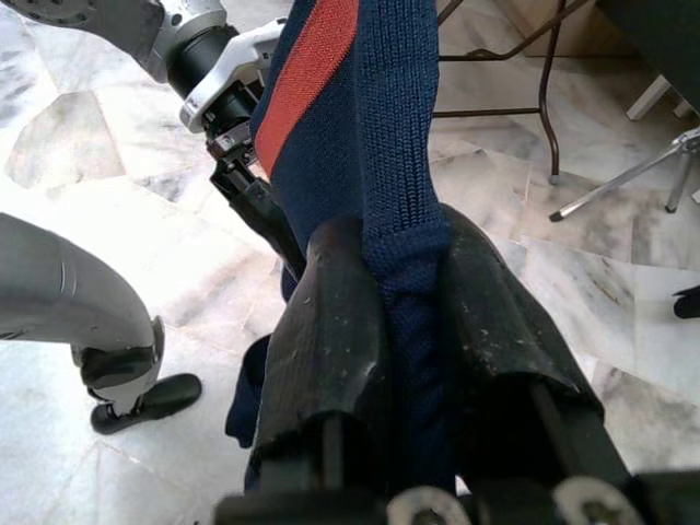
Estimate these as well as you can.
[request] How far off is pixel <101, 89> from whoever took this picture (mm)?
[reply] 1196 mm
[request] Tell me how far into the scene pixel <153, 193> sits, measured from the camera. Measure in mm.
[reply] 1059 mm
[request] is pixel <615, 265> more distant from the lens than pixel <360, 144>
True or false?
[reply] true
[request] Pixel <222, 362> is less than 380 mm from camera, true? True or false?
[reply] false
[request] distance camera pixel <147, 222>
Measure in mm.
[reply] 1016 mm
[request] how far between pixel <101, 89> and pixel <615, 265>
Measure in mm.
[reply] 1476 mm
